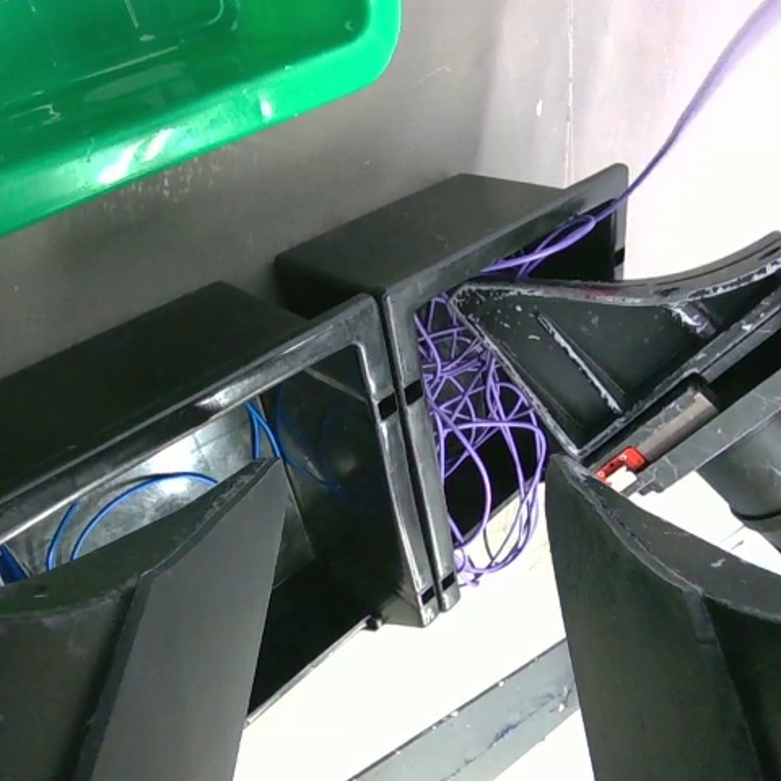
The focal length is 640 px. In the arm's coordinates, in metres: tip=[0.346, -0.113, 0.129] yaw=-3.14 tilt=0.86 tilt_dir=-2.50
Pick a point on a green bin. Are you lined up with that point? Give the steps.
Green bin: pixel (25, 106)
Spot straight below the gripper: (194, 355)
Offset right in the image ≈ -0.041 m
Offset up in the image ≈ 0.082 m
Image right, in the arm's axes = (cos(yaw), sin(yaw)) = (cos(-3.14), sin(-3.14)) = (-1.000, -0.002)
Image up, in the arm's axes = (-sin(yaw), cos(yaw)) = (0.002, -1.000)
Move = offset right × image right + offset up × image up = -0.041 × (-1.000, -0.002) + 0.082 × (0.002, -1.000) = (0.041, -0.082) m
Target = tip + move = (0.346, -0.113) + (0.041, -0.082) = (0.387, -0.195) m
Length of the move = √(0.041² + (-0.082)²) = 0.092 m
Lined up (within 0.02 m)? 0.092 ≥ 0.02, so no
